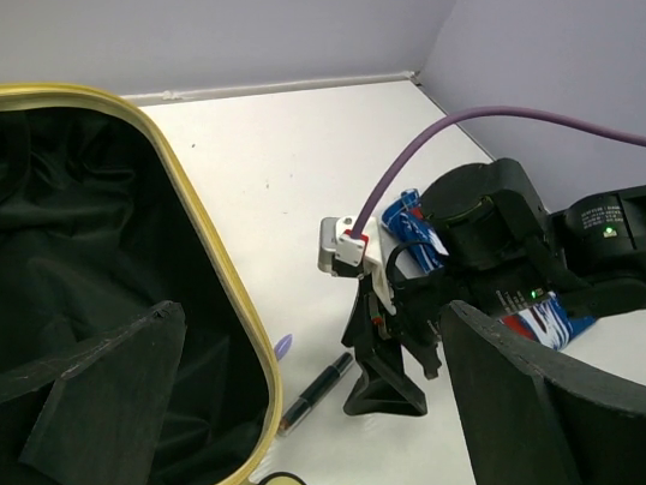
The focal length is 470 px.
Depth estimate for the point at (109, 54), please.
638mm
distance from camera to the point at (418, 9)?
885mm
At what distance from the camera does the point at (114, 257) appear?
483mm
